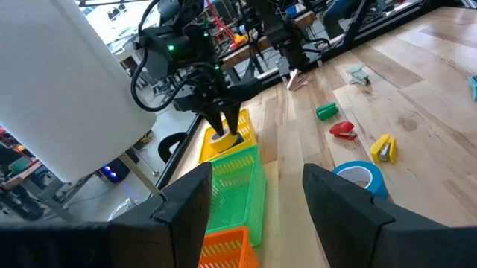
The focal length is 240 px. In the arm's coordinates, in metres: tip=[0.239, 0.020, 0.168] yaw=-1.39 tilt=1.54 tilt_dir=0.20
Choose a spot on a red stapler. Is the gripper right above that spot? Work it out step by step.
Red stapler: at (343, 132)
Spot straight below the gripper: below the image
Error right in the image ≈ 0.094 m
Error up in the image ≈ 0.250 m
Image right, in the arm's axes = (cos(yaw), sin(yaw)) = (cos(-1.39), sin(-1.39)) = (0.180, -0.984)
Image up, in the arm's axes = (-sin(yaw), cos(yaw)) = (0.984, 0.180)
Move = error right × image right + error up × image up = 0.094 × (0.180, -0.984) + 0.250 × (0.984, 0.180) = (0.263, -0.047) m
Goal = tip + move = (0.239, 0.020) + (0.263, -0.047) = (0.502, -0.027) m
Distance to move = √(0.263² + (-0.047)²) = 0.267 m
Lined up (within 0.02 m)? 0.267 ≥ 0.02, so no
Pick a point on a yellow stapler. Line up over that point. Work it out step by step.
Yellow stapler: at (384, 147)
Spot straight below the gripper: below the image
Error right in the image ≈ 0.118 m
Error up in the image ≈ 0.182 m
Image right, in the arm's axes = (cos(yaw), sin(yaw)) = (cos(-1.39), sin(-1.39)) = (0.180, -0.984)
Image up, in the arm's axes = (-sin(yaw), cos(yaw)) = (0.984, 0.180)
Move = error right × image right + error up × image up = 0.118 × (0.180, -0.984) + 0.182 × (0.984, 0.180) = (0.200, -0.083) m
Goal = tip + move = (0.239, 0.020) + (0.200, -0.083) = (0.439, -0.063) m
Distance to move = √(0.200² + (-0.083)²) = 0.217 m
Lined up before the move (within 0.02 m)? 0.217 ≥ 0.02, so no
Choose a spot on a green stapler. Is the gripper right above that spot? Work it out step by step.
Green stapler: at (327, 112)
Spot straight below the gripper: below the image
Error right in the image ≈ 0.099 m
Error up in the image ≈ 0.336 m
Image right, in the arm's axes = (cos(yaw), sin(yaw)) = (cos(-1.39), sin(-1.39)) = (0.180, -0.984)
Image up, in the arm's axes = (-sin(yaw), cos(yaw)) = (0.984, 0.180)
Move = error right × image right + error up × image up = 0.099 × (0.180, -0.984) + 0.336 × (0.984, 0.180) = (0.348, -0.037) m
Goal = tip + move = (0.239, 0.020) + (0.348, -0.037) = (0.587, -0.017) m
Distance to move = √(0.348² + (-0.037)²) = 0.350 m
Lined up (within 0.02 m)? 0.350 ≥ 0.02, so no
